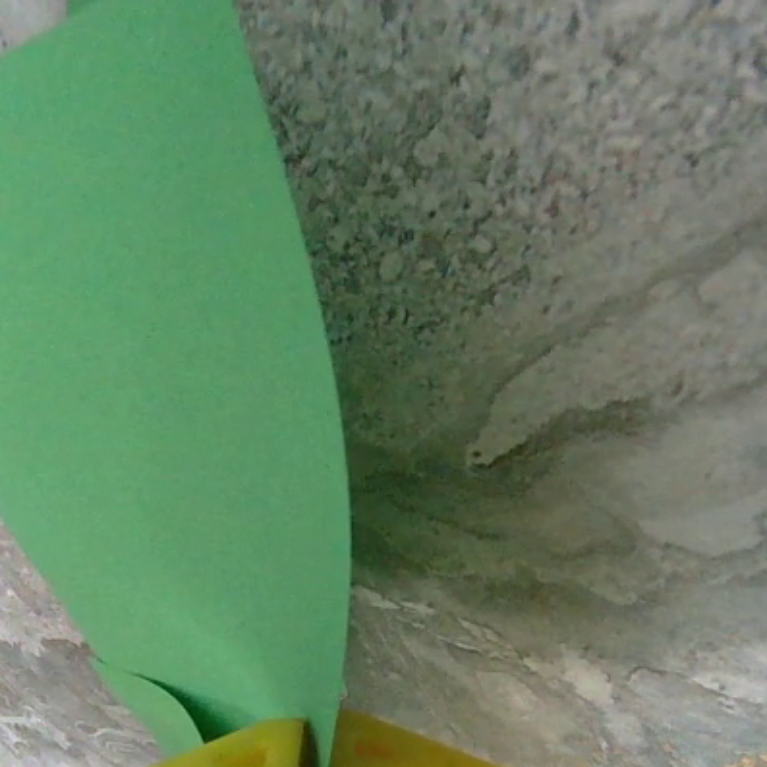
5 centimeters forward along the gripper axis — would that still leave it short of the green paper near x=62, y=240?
No.
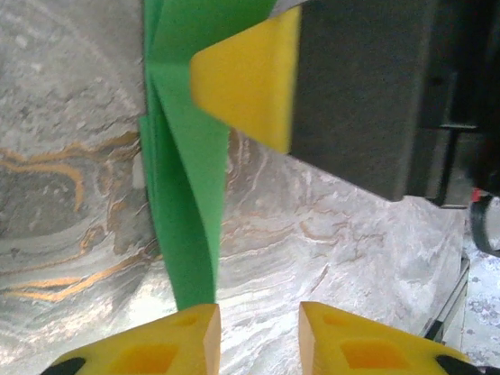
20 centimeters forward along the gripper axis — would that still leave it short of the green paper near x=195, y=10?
No.
